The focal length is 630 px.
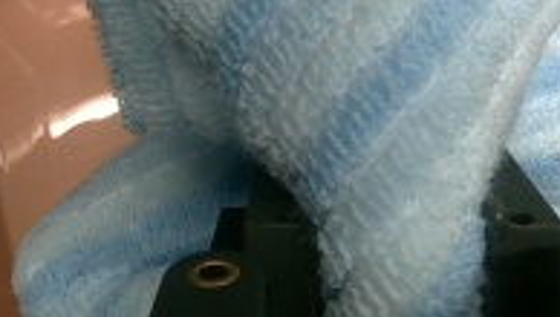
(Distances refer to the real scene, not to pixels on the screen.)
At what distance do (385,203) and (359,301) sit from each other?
1.3 centimetres

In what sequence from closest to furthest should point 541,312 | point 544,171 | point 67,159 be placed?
point 541,312, point 544,171, point 67,159

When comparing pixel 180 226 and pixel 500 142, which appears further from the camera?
pixel 180 226

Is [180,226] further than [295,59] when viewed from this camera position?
Yes

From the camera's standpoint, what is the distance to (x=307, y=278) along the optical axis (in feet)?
0.270

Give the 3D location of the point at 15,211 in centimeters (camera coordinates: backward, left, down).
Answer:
(-21.9, 8.9, 1.8)

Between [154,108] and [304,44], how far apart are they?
42mm

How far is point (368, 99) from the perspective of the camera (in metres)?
0.081

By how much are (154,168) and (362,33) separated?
50 mm

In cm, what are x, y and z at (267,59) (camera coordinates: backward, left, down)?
(-8.5, 0.2, -1.4)

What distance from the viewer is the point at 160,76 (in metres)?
0.108

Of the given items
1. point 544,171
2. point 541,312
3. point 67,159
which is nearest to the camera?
point 541,312

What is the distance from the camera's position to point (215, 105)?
9.7 centimetres

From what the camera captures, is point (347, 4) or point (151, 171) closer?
point (347, 4)

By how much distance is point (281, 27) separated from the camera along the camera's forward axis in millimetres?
84

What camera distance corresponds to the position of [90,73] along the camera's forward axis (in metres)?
0.233

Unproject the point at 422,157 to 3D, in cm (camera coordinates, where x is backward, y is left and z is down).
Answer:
(-7.9, -1.8, 0.0)

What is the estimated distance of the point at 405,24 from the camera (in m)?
0.080

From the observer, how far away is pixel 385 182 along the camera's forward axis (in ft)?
0.262

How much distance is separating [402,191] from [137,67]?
0.182 feet

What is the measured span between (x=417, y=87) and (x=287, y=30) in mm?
19

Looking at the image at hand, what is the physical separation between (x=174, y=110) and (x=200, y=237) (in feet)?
0.076

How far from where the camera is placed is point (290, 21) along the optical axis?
8.4cm
